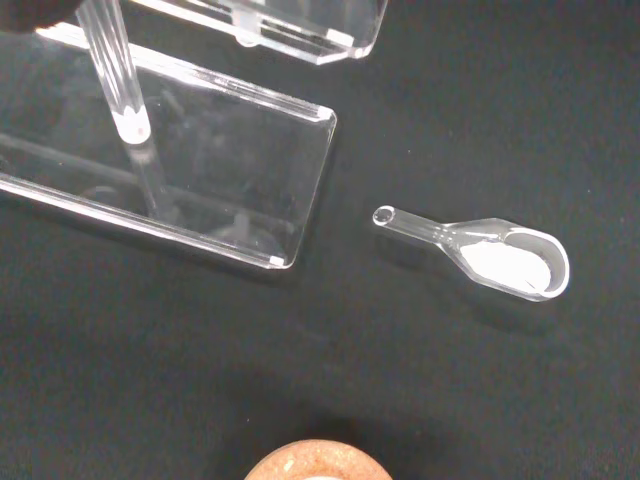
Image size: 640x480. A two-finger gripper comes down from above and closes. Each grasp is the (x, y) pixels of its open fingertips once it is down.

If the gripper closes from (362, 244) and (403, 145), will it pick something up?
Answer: No

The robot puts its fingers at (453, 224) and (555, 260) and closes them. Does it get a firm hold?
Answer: No

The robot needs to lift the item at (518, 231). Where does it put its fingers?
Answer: [[482, 287], [526, 200]]

